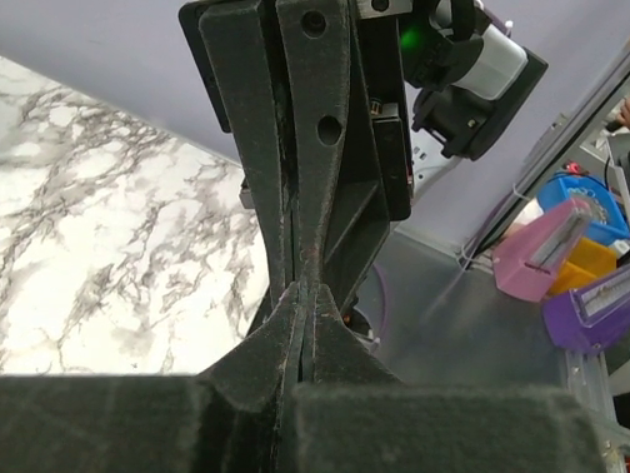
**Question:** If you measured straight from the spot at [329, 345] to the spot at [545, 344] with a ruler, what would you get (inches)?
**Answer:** 34.9

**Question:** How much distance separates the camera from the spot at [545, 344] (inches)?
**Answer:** 33.9

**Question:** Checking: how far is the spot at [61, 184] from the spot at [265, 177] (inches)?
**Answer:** 26.6

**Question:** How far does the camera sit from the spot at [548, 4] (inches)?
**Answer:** 25.0

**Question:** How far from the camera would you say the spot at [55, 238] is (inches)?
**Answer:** 26.6

